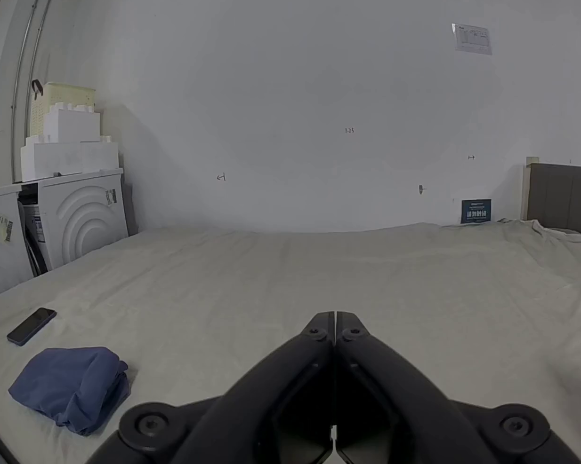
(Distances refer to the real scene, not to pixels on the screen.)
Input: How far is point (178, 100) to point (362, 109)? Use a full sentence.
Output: The real-world distance between point (178, 100) and point (362, 109) is approximately 96.8 cm.
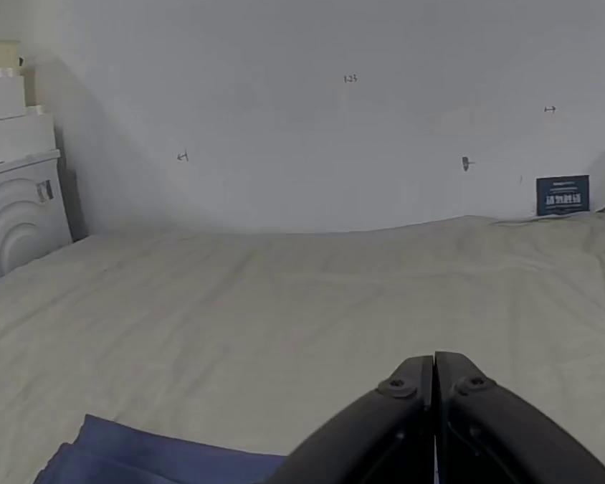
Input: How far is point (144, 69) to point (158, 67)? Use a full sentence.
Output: The real-world distance between point (144, 69) and point (158, 67) is approximately 7.1 cm.
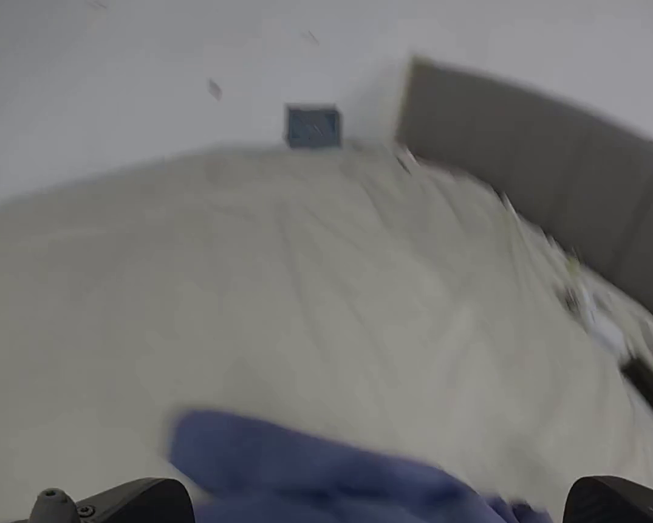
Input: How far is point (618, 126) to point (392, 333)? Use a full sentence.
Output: The real-world distance between point (618, 126) and point (392, 333) is approximately 64.9 cm.
